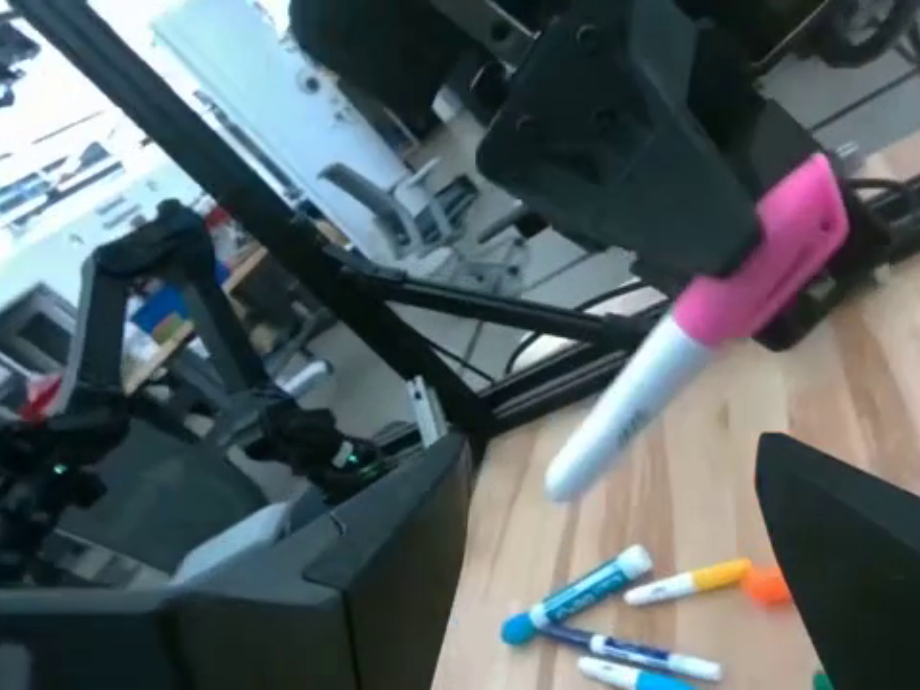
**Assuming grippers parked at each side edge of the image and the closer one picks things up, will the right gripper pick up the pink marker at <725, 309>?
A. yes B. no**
A

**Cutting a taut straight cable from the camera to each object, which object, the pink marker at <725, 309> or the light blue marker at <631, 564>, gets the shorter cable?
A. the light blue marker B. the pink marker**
B

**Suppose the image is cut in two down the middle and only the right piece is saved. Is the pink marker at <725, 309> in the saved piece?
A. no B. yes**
B

